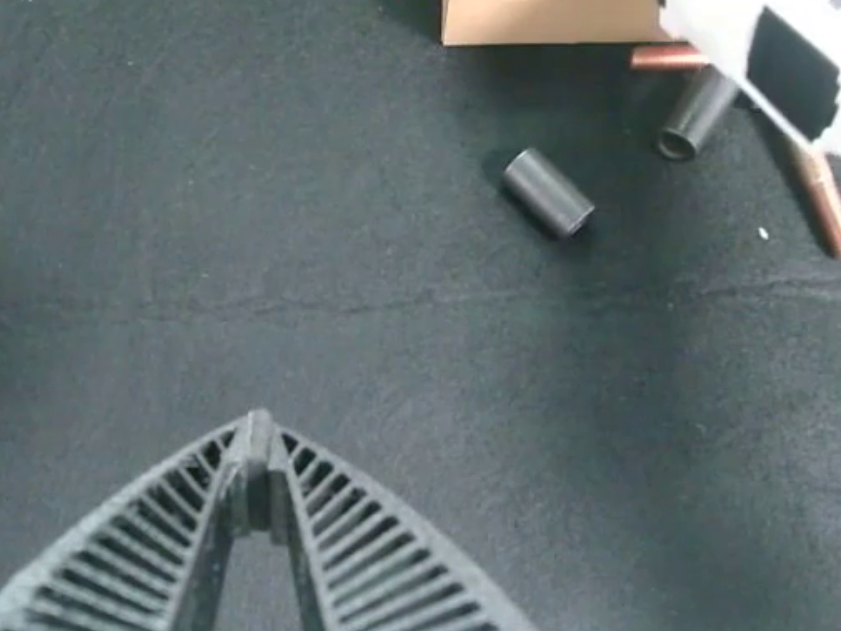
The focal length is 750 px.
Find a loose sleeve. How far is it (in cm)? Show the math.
Pixel: (548, 193)
Endpoints: (514, 161), (580, 226)
Size in pixels = √((580 − 514)² + (226 − 161)²) = 93 px
Real size ≈ 3.4 cm
Distance = focal length × real size / size in pixels = 750 × 3.4 / 93 = 27.4 cm
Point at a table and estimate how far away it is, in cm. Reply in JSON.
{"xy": [47, 198], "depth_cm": 30.9}
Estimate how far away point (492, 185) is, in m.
0.294
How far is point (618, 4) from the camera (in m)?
0.276
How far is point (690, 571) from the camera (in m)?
0.257
